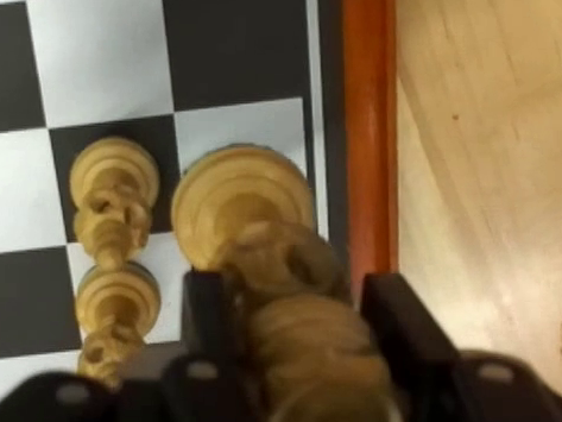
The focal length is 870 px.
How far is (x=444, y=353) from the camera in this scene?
0.142 metres

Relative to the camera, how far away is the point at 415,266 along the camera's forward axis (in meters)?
0.323

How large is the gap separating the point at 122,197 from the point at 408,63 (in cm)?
11.7

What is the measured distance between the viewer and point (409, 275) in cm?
32.4

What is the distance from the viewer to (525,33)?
0.985ft

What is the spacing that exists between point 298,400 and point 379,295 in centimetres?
3.2

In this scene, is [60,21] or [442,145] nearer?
[60,21]

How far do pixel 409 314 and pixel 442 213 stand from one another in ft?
0.547

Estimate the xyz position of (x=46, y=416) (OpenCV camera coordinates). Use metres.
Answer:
(-0.030, 0.026, 0.108)

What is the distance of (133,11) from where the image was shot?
10.08 inches

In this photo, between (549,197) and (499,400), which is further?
(549,197)

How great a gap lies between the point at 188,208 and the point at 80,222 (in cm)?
2.9

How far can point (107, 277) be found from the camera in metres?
0.273

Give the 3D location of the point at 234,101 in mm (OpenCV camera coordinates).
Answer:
(-15, -34, 270)

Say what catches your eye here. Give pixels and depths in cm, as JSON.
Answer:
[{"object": "chessboard", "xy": [367, 45], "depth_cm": 27.5}]

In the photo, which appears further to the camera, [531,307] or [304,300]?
[531,307]

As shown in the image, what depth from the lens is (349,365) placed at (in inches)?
5.63

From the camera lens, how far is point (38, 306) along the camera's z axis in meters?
0.282
